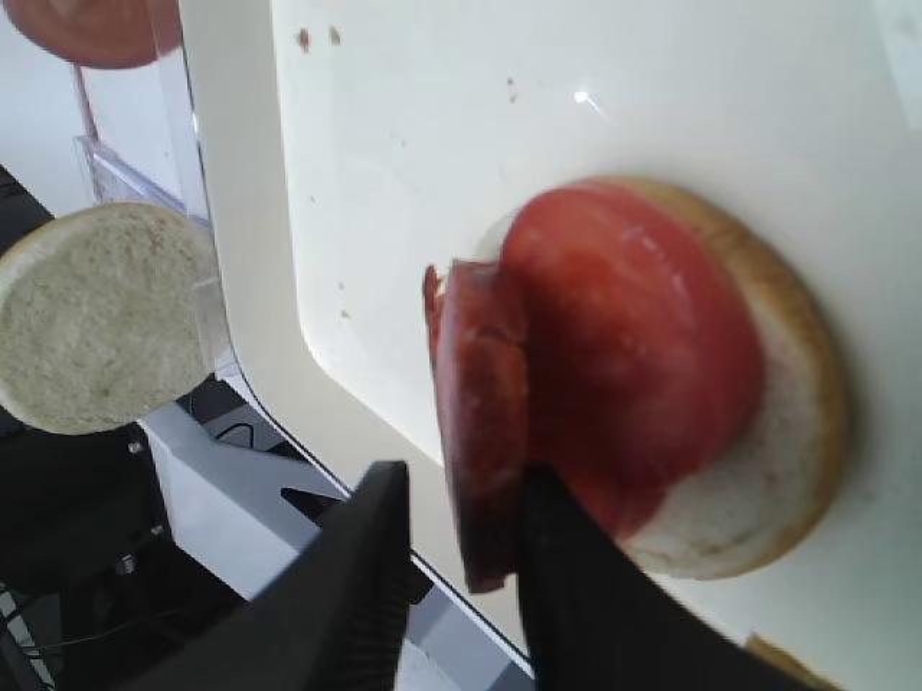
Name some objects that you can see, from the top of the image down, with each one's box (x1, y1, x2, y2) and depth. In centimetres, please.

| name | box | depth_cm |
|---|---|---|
| red tomato slice | [3, 0, 182, 69] | 20.8 |
| white tray | [184, 0, 922, 691] | 19.5 |
| clear plastic container | [75, 0, 239, 379] | 31.9 |
| round bread slice | [609, 179, 847, 580] | 13.1 |
| red tomato slice | [500, 181, 764, 537] | 11.9 |
| round bread slice | [0, 203, 216, 435] | 25.6 |

